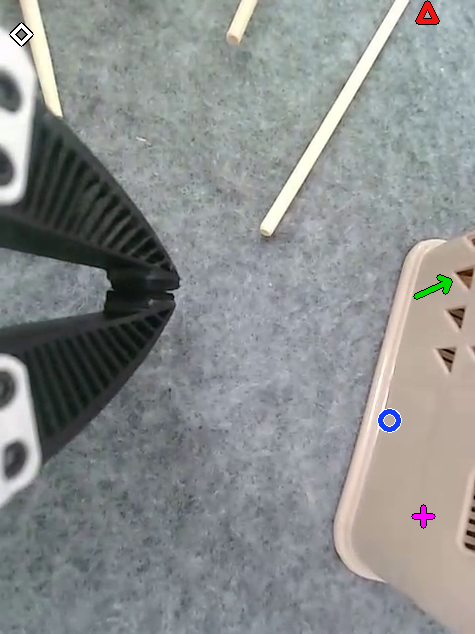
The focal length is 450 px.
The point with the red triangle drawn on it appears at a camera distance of 21.8 centimeters.
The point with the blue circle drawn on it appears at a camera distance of 17.4 centimeters.
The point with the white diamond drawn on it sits 15.4 centimeters from the camera.
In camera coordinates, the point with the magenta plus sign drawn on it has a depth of 14.3 centimeters.
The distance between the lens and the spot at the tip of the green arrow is 17.3 centimeters.
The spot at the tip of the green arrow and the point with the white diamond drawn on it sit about 17.9 centimeters from each other.
